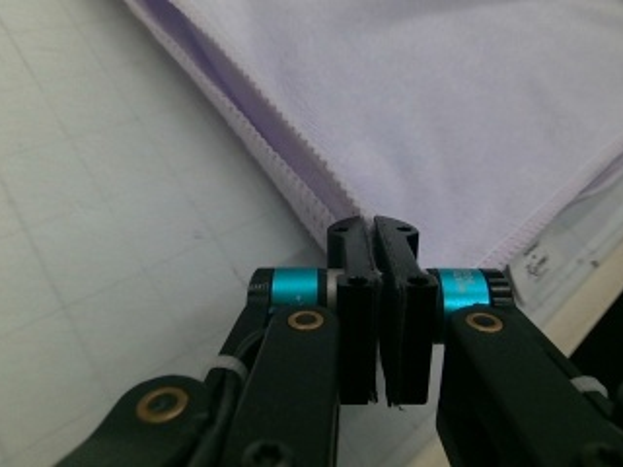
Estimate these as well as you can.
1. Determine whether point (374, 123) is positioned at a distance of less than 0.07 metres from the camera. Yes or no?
No
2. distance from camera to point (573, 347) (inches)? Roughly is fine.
5 inches
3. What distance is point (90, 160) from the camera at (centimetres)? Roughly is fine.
12 centimetres
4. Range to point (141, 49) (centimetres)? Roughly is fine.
15 centimetres
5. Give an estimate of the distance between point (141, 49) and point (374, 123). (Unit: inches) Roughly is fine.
3 inches
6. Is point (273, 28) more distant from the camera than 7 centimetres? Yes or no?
Yes
